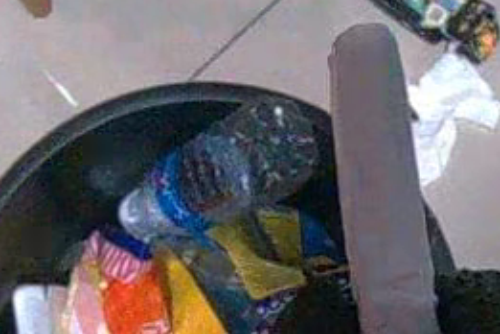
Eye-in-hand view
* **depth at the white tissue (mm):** 662
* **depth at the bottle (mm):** 388
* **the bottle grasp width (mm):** 45
